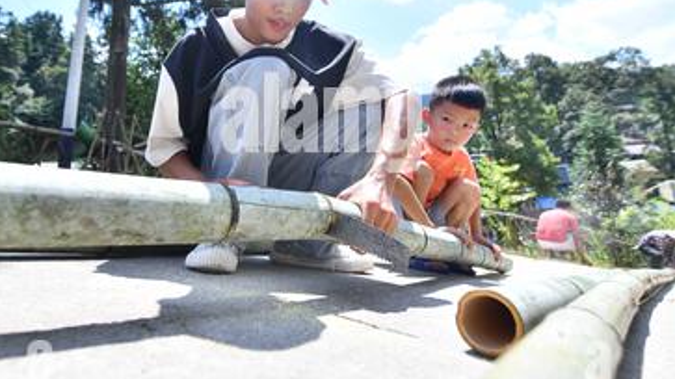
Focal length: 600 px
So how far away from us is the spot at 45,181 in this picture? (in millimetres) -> 762 millimetres
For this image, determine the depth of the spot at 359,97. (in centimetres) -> 148.1 centimetres
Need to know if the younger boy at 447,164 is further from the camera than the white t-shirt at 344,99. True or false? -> true
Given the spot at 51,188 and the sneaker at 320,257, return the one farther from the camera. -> the sneaker at 320,257
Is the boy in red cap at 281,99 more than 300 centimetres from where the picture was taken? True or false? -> false
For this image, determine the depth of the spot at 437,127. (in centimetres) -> 191.4 centimetres
